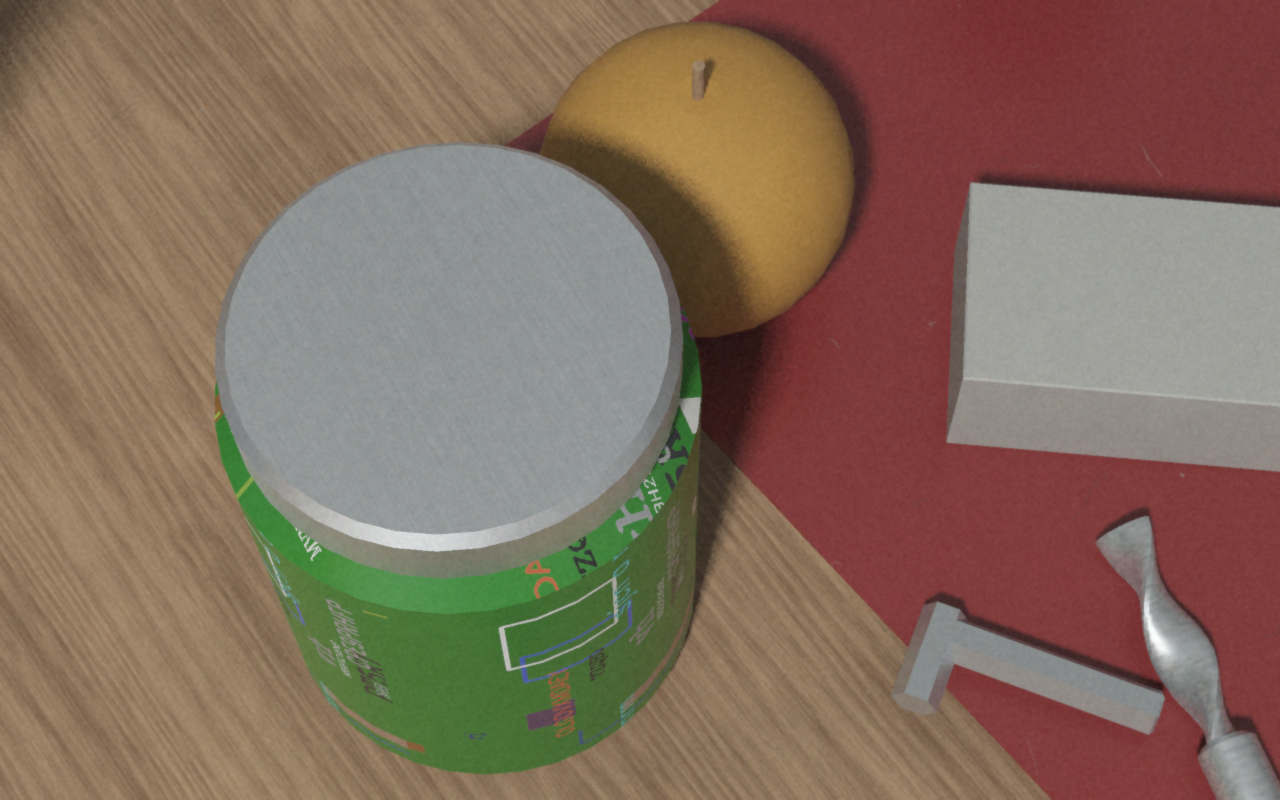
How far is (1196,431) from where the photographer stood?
454 mm

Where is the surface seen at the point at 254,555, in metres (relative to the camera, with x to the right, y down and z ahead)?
(-0.083, 0.033, 0.460)

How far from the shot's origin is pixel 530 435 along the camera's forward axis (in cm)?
34.7

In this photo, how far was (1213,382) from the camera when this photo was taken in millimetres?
443

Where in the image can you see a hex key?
(1015,667)

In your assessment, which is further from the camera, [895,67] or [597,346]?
[895,67]

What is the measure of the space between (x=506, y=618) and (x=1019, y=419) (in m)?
0.145

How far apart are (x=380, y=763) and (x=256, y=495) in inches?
3.81

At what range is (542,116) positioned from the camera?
0.512 metres

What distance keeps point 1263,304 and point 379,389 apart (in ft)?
0.659

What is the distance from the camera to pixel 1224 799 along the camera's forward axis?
0.424 meters

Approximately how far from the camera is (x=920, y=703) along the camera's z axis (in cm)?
43.6

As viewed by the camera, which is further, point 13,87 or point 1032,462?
point 13,87

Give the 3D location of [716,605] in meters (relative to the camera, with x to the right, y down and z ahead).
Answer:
(0.016, 0.043, 0.454)

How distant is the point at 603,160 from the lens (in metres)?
0.438

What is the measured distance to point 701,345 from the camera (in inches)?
18.99

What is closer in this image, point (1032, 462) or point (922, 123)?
point (1032, 462)

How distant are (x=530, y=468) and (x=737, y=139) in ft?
0.380
